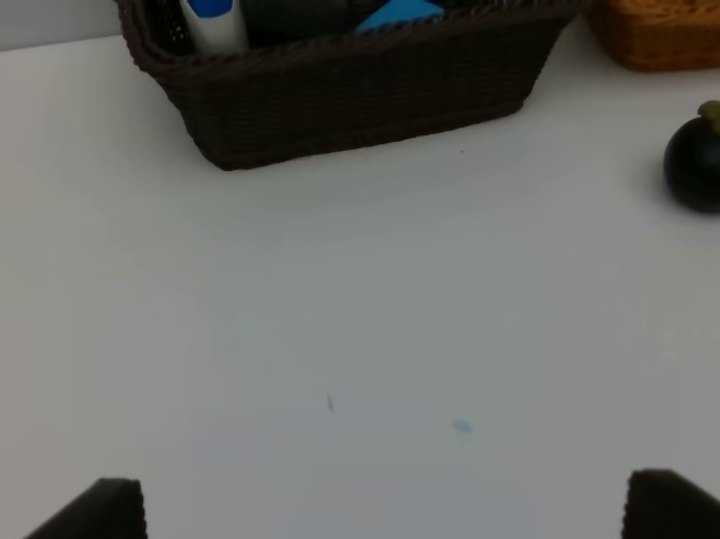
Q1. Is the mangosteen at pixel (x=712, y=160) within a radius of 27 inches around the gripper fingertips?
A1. Yes

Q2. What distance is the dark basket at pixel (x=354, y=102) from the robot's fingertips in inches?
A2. 15.9 inches

